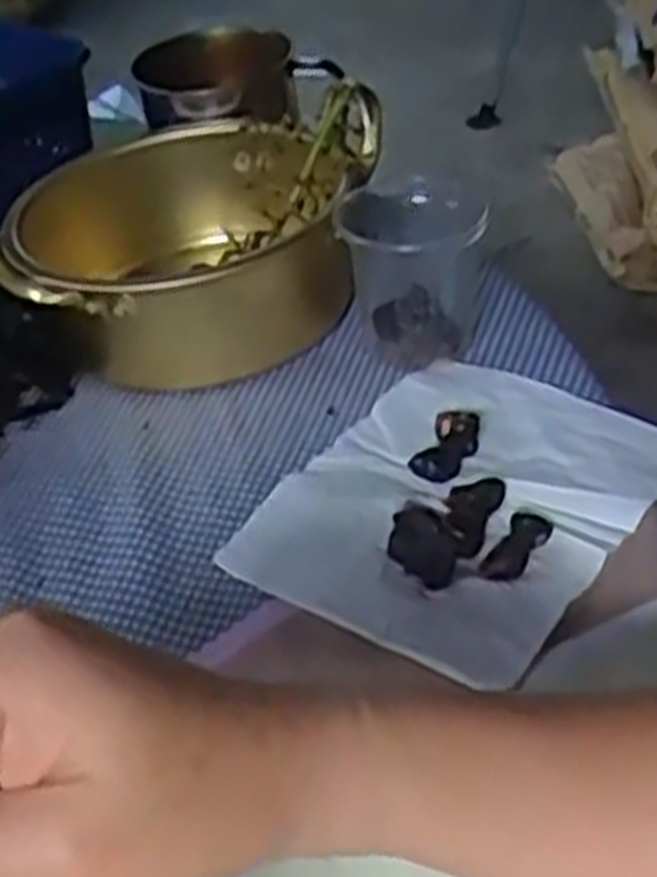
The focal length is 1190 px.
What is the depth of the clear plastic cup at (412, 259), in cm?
56.8
